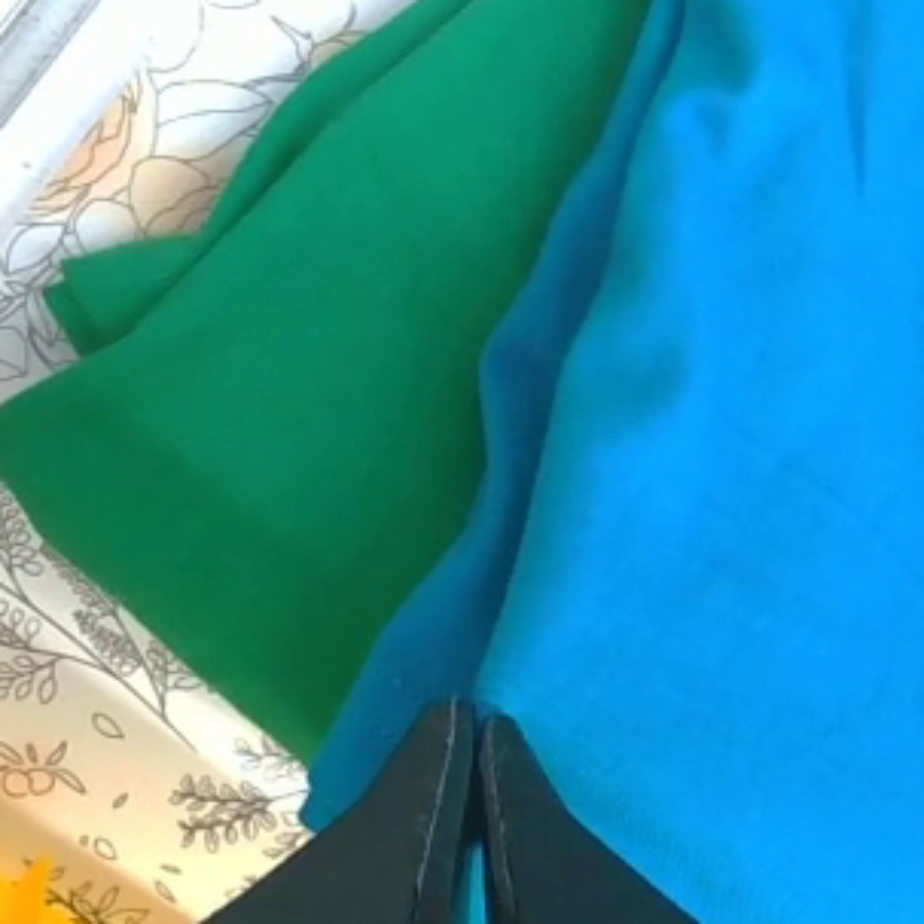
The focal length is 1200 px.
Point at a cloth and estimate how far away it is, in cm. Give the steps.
Pixel: (352, 291)
Edges: (132, 605), (636, 34)
Apparent size = √((636 − 132)² + (605 − 34)²) = 762 px
True size ≈ 12.5 cm
Distance from the camera = focal length × true size ÷ apparent size = 1200 × 12.5 ÷ 762 = 19.7 cm
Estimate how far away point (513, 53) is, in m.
0.195
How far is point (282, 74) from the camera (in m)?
0.205
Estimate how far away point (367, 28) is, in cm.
20.7
